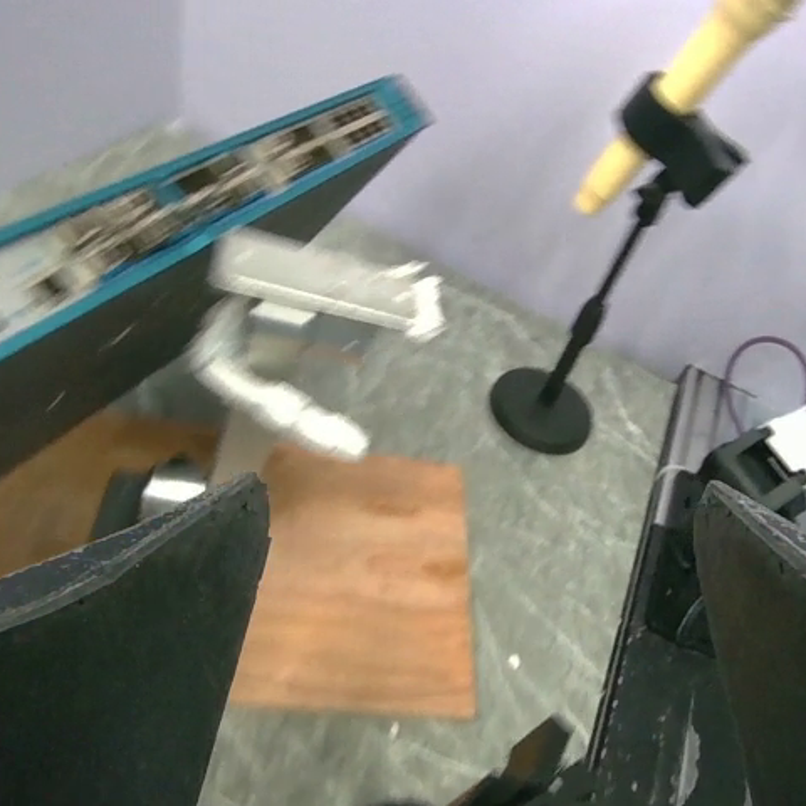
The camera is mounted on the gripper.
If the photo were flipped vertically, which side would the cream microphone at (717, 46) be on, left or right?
right

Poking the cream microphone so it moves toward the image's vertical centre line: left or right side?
right

